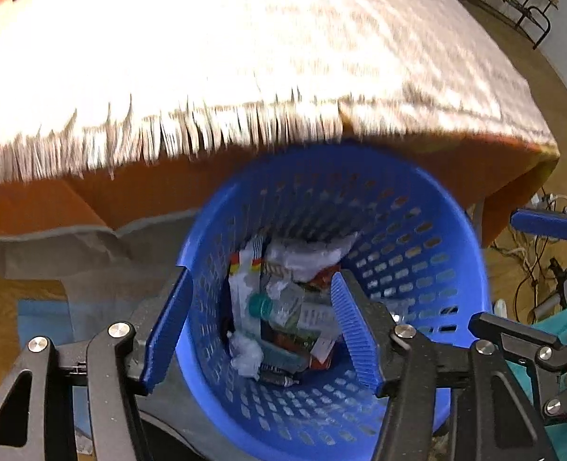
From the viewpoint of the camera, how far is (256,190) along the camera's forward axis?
0.720ft

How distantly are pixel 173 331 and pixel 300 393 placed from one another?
11.02 inches

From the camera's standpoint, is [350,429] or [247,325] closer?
[350,429]

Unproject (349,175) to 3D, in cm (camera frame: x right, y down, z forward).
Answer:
(6.0, -4.8, 25.3)

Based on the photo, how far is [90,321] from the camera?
13.86 inches

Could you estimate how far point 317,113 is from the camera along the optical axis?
15.7 cm

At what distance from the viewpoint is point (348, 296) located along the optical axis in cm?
10.0

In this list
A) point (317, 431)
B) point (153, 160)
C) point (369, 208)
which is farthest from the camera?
point (369, 208)

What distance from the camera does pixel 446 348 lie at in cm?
7.4

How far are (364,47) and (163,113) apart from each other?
0.532 feet

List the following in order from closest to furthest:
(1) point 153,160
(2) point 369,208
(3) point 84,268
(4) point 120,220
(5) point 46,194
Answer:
(1) point 153,160
(5) point 46,194
(4) point 120,220
(2) point 369,208
(3) point 84,268

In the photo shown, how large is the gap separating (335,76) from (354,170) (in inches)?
3.65

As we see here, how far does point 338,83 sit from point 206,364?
0.199 meters

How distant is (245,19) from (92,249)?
1.226 feet

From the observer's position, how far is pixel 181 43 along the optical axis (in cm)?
15.2

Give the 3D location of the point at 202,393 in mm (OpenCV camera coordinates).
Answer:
(-44, 95, 145)

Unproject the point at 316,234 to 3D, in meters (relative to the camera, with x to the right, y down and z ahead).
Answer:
(0.043, 0.006, 0.382)

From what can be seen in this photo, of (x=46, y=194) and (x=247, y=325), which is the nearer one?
(x=46, y=194)

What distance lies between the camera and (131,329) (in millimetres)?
75

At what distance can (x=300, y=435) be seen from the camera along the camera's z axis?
185 millimetres

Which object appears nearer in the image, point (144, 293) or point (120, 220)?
point (120, 220)

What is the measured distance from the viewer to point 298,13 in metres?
0.186

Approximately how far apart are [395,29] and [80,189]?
307 millimetres
